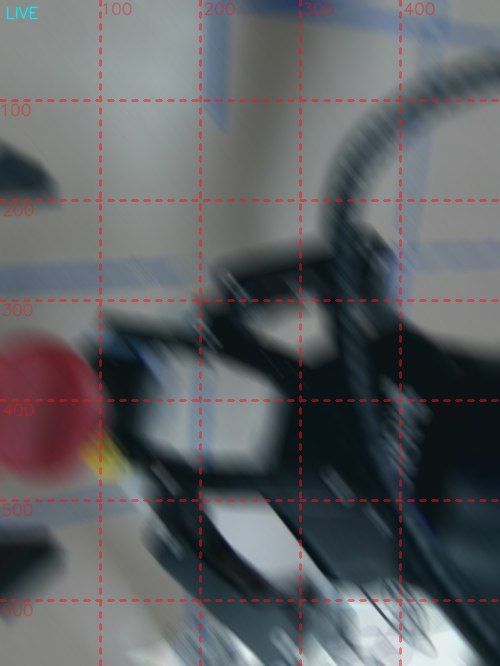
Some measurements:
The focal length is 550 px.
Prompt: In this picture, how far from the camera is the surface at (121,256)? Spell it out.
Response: Forty-nine centimetres.

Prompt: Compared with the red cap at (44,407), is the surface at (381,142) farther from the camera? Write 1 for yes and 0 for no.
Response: 0

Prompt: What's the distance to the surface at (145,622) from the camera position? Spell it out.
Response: Sixty-five centimetres.

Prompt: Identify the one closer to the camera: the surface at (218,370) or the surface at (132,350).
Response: The surface at (132,350).

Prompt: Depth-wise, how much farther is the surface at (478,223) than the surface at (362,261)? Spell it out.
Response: Forty-nine centimetres.

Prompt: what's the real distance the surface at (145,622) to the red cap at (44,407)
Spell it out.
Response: Fifty-nine centimetres.

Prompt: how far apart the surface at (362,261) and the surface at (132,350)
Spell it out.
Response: Nine centimetres.

